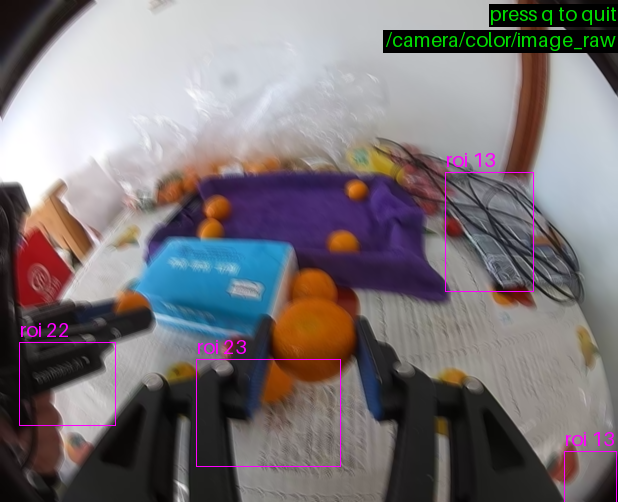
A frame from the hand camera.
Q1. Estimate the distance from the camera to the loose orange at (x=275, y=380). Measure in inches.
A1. 5.9

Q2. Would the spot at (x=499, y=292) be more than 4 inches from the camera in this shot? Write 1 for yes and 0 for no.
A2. 1

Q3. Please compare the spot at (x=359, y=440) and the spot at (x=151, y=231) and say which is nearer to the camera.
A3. spot at (x=359, y=440)

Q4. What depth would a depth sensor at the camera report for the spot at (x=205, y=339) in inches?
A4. 8.3

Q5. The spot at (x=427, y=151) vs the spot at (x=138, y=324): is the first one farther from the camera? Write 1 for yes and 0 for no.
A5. 1

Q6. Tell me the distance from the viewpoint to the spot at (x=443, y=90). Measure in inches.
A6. 13.7

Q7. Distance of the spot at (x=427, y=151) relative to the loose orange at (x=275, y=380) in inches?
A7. 19.2

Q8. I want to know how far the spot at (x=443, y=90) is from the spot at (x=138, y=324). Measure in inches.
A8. 24.2

